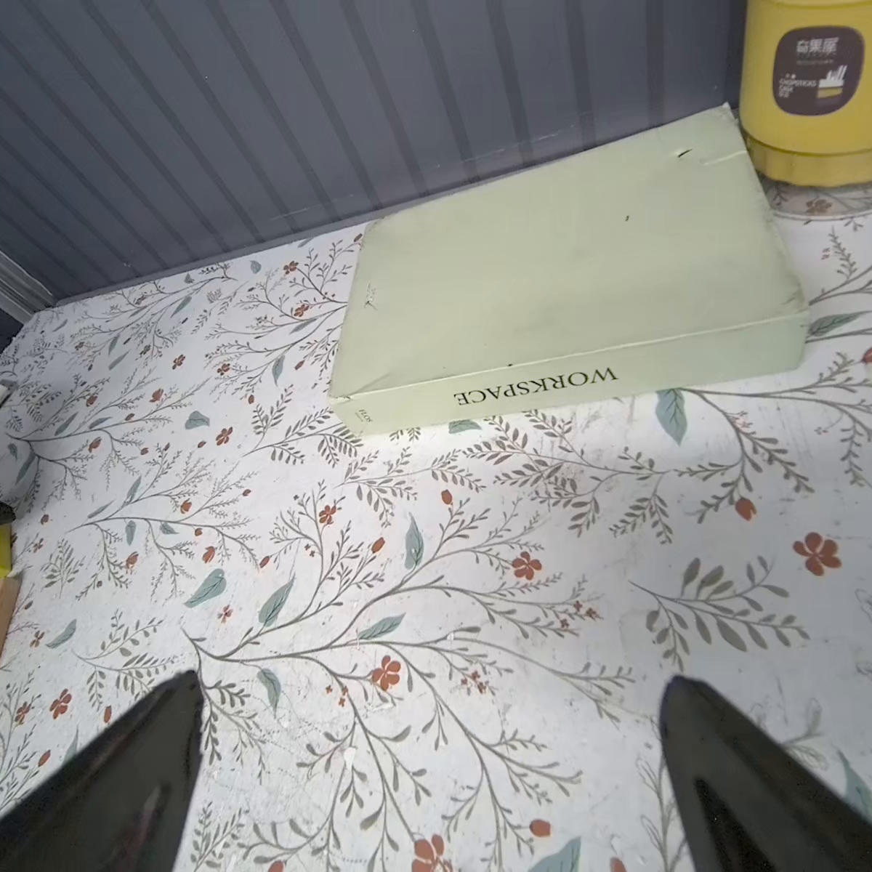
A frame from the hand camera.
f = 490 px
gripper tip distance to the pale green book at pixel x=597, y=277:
10.0 inches
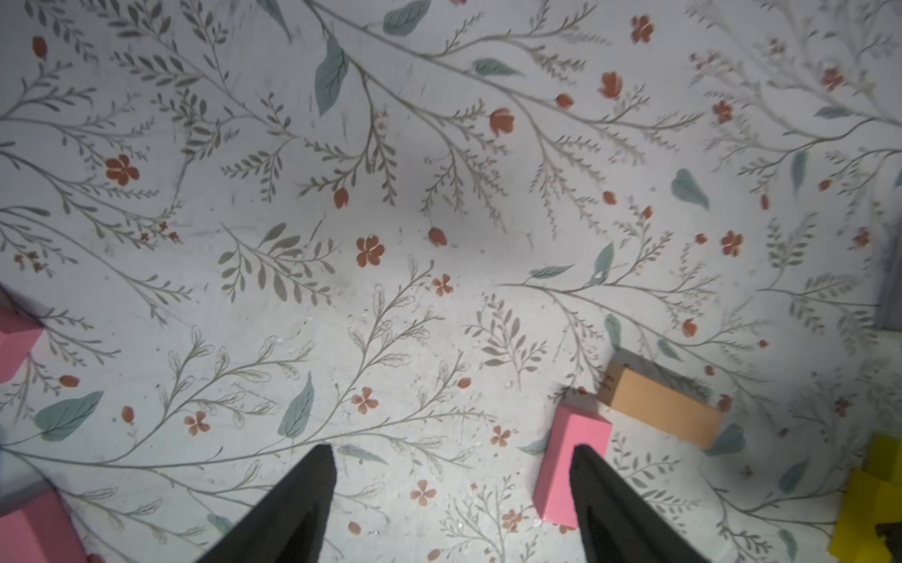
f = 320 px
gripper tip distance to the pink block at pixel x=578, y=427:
4.5 inches
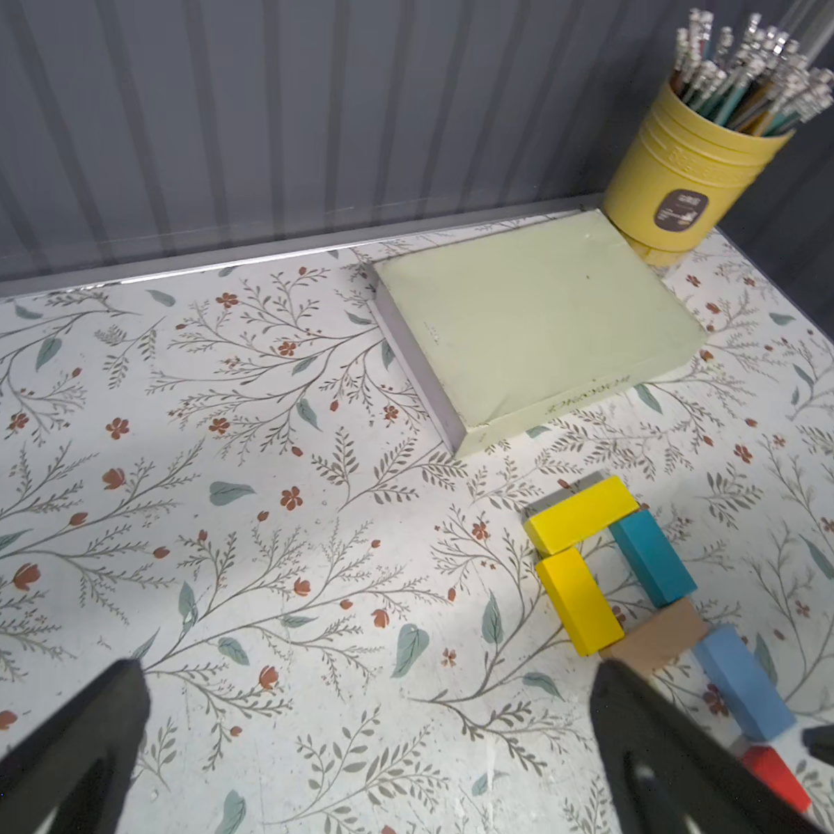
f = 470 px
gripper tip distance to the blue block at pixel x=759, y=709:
13.6 inches
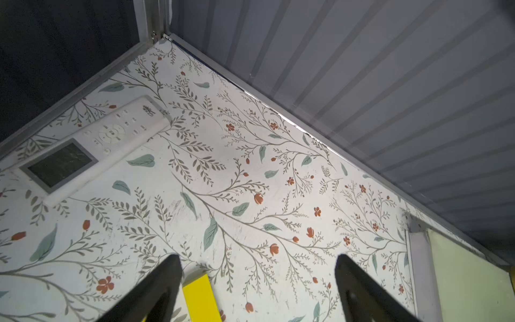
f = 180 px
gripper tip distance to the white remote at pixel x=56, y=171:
9.4 inches
